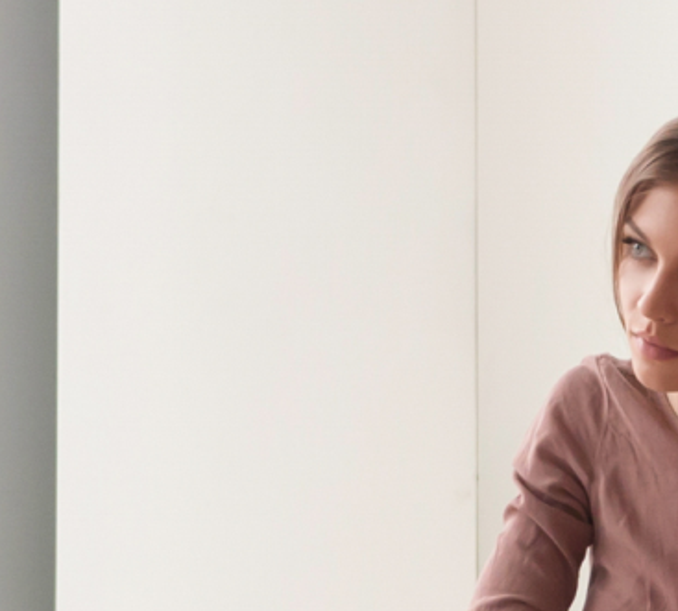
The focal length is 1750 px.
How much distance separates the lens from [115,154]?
11.5 ft

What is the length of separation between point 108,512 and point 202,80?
2.89 feet

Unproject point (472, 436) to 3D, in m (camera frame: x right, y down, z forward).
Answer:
(0.26, 0.25, 3.36)

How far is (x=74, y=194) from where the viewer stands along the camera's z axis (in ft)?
11.6

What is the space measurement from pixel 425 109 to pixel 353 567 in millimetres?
888

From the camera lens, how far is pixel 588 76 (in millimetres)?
3191

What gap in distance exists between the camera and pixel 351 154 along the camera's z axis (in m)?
3.36

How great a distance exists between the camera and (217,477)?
344cm

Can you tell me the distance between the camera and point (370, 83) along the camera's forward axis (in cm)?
336

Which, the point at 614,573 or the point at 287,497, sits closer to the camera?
the point at 614,573

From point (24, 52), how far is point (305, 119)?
0.59m

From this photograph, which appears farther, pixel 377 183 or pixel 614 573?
pixel 377 183

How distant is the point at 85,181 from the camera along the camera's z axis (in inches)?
139

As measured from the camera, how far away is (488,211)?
11.0ft

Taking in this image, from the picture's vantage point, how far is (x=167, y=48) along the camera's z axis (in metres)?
3.48

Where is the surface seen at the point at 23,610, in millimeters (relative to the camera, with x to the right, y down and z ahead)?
(-645, 621, 3516)

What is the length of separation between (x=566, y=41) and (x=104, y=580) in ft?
4.57

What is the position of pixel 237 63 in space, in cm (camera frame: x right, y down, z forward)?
(-20, -47, 344)

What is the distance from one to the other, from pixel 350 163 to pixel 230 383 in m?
0.49

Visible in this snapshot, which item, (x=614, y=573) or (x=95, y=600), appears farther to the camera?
(x=95, y=600)

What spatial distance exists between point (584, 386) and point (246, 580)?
1662mm
